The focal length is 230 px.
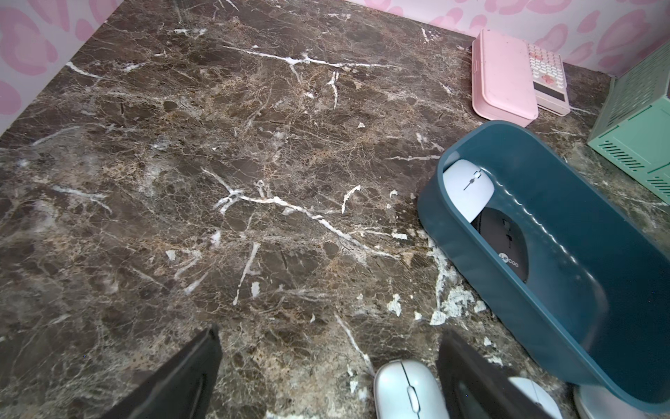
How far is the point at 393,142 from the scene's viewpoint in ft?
1.04

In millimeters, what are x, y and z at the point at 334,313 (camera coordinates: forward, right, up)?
(217, 7, -91)

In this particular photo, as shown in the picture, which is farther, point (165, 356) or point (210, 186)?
point (210, 186)

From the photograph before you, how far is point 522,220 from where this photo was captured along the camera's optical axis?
0.29 meters

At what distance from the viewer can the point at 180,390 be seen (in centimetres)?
6.6

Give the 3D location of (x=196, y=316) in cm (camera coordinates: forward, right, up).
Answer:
(19.8, -11.0, -8.5)

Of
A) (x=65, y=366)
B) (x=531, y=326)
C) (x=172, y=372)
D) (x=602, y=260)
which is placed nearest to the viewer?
(x=172, y=372)

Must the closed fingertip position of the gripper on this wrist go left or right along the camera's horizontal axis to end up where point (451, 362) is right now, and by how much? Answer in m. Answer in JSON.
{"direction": "right", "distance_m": 0.046}

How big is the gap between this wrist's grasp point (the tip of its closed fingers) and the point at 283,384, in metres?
0.13

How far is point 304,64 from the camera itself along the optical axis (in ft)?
1.15

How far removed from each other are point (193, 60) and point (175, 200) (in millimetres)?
198

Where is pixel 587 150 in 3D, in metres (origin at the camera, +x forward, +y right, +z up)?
(0.377, 0.420, 0.088)

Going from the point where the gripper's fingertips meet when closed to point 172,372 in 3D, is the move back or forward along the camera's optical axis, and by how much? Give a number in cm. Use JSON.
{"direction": "back", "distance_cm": 2.8}

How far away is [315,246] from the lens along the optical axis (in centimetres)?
24.0

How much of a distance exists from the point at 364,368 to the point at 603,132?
0.49 meters

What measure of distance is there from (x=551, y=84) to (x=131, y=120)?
64.1 centimetres

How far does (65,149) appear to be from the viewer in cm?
23.8

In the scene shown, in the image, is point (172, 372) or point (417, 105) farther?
point (417, 105)

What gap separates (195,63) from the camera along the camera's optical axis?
0.32 metres

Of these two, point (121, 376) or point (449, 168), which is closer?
point (121, 376)

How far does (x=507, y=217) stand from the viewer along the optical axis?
27.4cm

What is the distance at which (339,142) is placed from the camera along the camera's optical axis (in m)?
0.30

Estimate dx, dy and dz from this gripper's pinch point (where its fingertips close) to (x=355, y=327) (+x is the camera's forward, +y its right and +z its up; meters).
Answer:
(0.120, 0.026, -0.052)

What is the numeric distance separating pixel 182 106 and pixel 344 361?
0.32 m

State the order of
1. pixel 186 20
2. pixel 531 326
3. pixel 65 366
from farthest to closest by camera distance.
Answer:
pixel 186 20, pixel 531 326, pixel 65 366

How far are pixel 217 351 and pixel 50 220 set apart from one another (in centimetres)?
24.2

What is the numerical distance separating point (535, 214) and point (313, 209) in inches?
11.02
